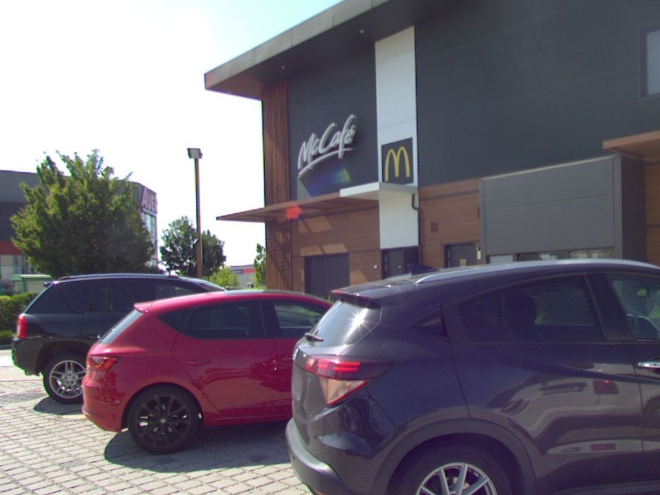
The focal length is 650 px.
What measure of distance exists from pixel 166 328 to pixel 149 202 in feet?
218

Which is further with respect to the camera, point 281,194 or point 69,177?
point 69,177

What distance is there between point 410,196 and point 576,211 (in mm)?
6059

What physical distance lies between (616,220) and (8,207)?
56.6 meters

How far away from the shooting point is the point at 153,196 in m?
72.3

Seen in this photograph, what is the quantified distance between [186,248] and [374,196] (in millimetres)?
43841

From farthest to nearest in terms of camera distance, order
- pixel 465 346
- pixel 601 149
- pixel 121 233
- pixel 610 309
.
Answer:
pixel 121 233
pixel 601 149
pixel 610 309
pixel 465 346

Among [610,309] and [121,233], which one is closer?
[610,309]

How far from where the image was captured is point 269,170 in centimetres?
2480

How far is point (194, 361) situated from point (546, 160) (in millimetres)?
12223

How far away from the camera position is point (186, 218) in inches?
2507

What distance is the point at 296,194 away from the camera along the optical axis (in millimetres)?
23498

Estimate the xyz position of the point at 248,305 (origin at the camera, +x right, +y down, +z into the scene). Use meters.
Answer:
(-0.80, 0.56, 6.36)

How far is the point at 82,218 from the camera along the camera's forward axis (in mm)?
24506

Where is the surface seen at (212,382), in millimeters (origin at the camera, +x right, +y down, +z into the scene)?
(-1074, 1204, 5942)

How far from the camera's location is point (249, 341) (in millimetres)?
6156

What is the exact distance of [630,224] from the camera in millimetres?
13477

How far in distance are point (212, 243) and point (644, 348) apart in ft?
242

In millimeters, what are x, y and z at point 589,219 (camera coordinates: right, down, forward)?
(5567, -584, 13771)

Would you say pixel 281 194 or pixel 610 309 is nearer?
pixel 610 309

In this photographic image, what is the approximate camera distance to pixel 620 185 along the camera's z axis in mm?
13270

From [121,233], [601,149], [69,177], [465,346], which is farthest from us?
[69,177]

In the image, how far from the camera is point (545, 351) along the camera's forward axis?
3.39 metres
